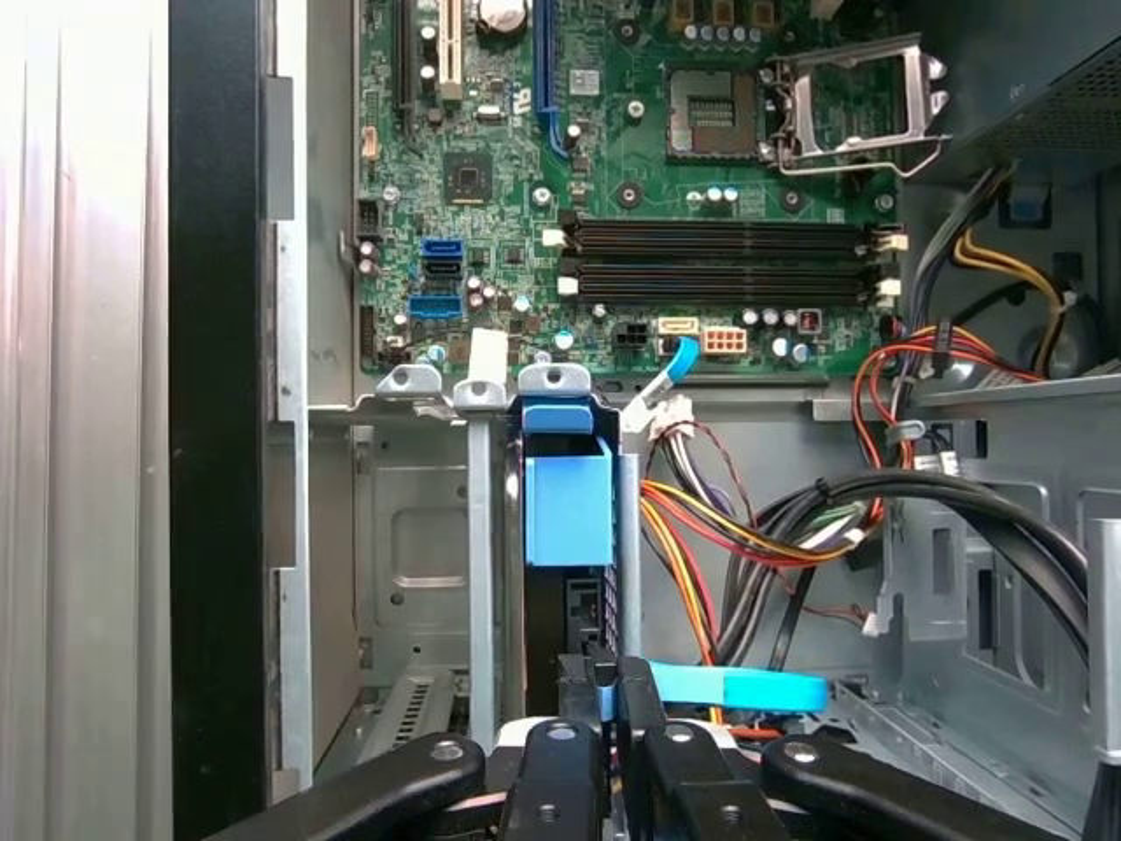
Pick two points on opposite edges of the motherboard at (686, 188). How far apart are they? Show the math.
Physical span ≈ 24.7 cm
Opposite edges: (358, 188), (895, 188)
Apparent span = 895 - 358 = 537 px
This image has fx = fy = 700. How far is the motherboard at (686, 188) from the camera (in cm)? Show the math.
Depth = focal length · physical span / apparent span = 700 · 24.7 / 537 = 32.2 cm
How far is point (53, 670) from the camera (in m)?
0.310
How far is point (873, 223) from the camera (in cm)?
30.8
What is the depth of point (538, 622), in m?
0.171
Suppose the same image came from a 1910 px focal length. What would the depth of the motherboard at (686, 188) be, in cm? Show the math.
Depth = focal length · physical span / apparent span = 1910 · 24.7 / 537 = 87.9 cm
